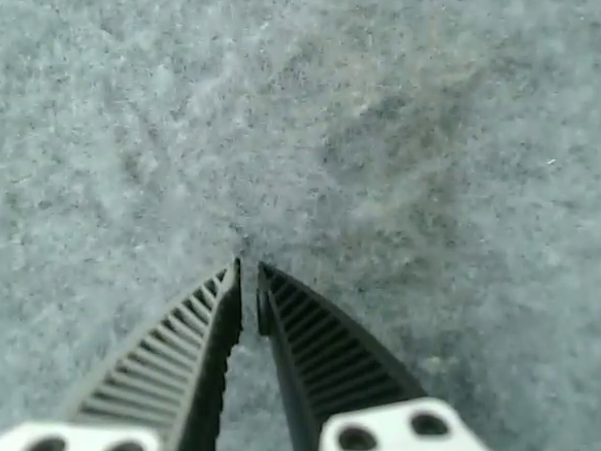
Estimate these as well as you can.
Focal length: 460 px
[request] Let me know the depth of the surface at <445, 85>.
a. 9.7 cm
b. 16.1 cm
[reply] b. 16.1 cm
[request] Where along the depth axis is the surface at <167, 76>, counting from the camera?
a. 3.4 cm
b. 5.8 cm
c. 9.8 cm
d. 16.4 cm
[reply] d. 16.4 cm
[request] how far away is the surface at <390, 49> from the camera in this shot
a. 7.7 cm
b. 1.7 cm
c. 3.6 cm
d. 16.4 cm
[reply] d. 16.4 cm
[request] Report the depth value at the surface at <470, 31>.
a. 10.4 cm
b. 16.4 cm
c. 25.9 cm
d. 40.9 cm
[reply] b. 16.4 cm
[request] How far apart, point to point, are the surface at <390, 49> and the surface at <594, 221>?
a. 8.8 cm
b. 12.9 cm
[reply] a. 8.8 cm
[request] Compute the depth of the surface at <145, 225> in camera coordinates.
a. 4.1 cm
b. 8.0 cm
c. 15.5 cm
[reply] c. 15.5 cm
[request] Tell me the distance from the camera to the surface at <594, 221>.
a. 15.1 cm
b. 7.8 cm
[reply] a. 15.1 cm
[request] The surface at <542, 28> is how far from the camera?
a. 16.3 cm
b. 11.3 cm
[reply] a. 16.3 cm
